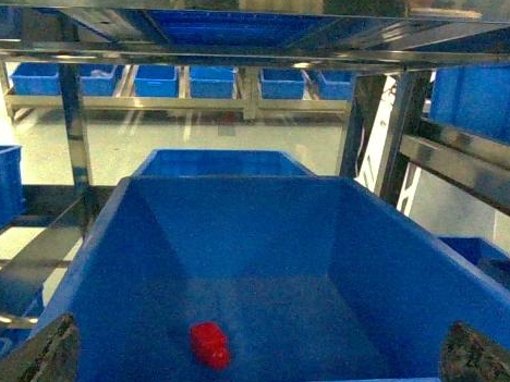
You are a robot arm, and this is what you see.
Tell me whether the solid red block at pixel (208, 341) has to head closer to the camera or farther from the camera to reach the blue crate at pixel (165, 162).
Answer:
farther
Would the solid red block at pixel (208, 341) turn out narrow enough for fingers spreading to 2 cm? Write 1 for yes and 0 for no.
Answer:
0
Does the blue crate at pixel (165, 162) need to move down or up in the image so that it reaches the solid red block at pixel (208, 341)?
Answer:
down
